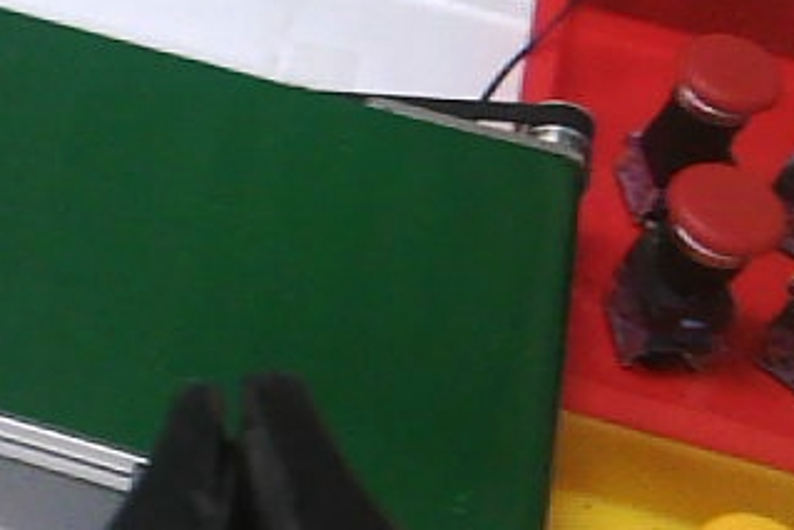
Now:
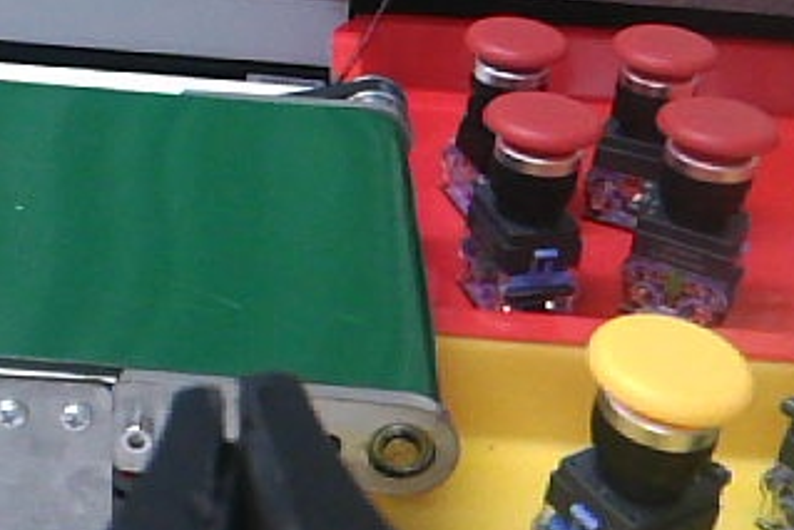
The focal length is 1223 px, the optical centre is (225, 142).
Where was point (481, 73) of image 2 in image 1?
[684, 95]
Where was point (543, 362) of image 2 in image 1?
[662, 449]
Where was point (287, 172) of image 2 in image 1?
[453, 237]
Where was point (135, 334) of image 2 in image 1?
hidden
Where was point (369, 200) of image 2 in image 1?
[526, 291]
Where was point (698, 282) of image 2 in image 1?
out of view
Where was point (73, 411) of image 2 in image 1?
hidden
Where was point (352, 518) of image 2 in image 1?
on the gripper
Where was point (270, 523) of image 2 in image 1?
on the gripper
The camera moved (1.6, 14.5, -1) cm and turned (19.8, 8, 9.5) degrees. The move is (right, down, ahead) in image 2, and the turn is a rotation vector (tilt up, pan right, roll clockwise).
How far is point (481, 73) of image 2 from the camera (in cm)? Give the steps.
Match in image 1: (684, 95)
Lens distortion: small
With the camera's turn undone = (684, 95) rotated by (-19.8, -8, -9.5) degrees = (531, 459)
Shift in y = 459 - 73 = 386 px
Pixels from centre = 459 - 142 = 317 px
Depth = (focal length * move down - pixels from centre * move ahead) / shift = (1223 * 14.5 - 317 * (-1)) / 386 = (17733.5 - (-317)) / 386 = 18050.5 / 386 = 46.8 cm
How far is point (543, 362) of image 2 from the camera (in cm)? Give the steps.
Match in image 1: (662, 449)
Lens distortion: small
With the camera's turn undone = (662, 449) rotated by (-19.8, -8, -9.5) degrees = (613, 857)
Shift in y = 857 - 362 = 495 px
Pixels from centre = 857 - 142 = 715 px
Depth = (focal length * move down - pixels from centre * move ahead) / shift = (1223 * 14.5 - 715 * (-1)) / 495 = (17733.5 - (-715)) / 495 = 18448.5 / 495 = 37.3 cm
